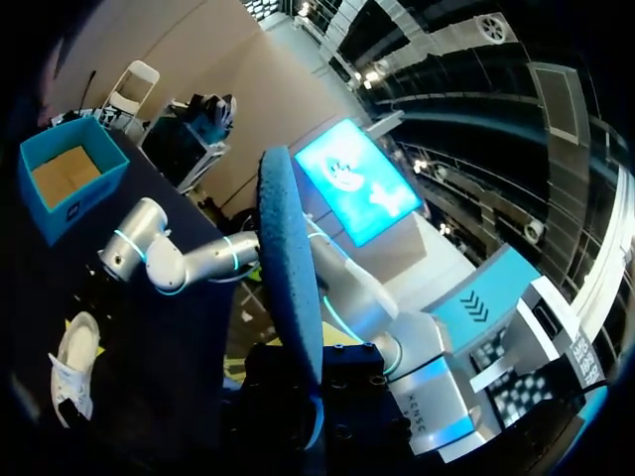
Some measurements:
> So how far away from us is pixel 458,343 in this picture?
1.460 m
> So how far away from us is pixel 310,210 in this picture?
2.170 m
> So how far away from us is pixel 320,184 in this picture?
1.777 m
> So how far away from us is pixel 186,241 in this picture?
0.725 m
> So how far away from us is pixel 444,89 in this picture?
3.152 m
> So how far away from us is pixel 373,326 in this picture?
0.312 m
